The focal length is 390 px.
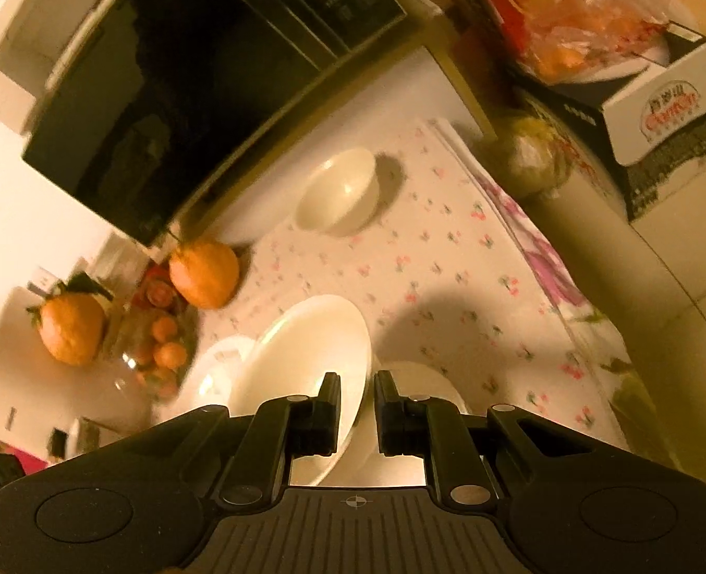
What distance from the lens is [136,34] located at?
0.281 metres

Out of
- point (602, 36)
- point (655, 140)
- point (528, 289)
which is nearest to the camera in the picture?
point (528, 289)

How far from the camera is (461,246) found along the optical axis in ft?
0.962

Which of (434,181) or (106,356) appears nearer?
(434,181)

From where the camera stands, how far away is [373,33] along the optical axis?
33.5cm

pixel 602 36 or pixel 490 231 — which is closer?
pixel 490 231

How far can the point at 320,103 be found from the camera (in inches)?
16.87

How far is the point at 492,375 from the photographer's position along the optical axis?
228mm

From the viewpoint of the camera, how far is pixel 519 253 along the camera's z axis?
10.02 inches

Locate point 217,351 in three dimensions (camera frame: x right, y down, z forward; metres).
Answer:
(-0.135, 0.064, 0.369)

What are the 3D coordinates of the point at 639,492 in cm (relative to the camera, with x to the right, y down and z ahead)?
(4.9, 3.5, 4.7)

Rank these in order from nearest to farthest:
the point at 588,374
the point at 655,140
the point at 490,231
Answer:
1. the point at 588,374
2. the point at 490,231
3. the point at 655,140

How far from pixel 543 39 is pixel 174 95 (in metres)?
0.455

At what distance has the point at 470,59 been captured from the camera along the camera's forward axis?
0.599 meters

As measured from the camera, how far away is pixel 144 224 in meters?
0.446

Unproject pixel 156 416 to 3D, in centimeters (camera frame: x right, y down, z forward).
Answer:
(-28.2, 18.4, 48.7)

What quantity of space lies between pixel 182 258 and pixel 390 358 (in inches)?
12.11

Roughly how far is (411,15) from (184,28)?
252mm

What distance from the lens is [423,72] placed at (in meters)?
0.414

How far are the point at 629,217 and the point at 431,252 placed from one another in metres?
0.400

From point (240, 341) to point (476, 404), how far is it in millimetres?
220

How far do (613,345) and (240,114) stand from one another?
39.4 centimetres

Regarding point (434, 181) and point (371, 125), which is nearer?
point (434, 181)
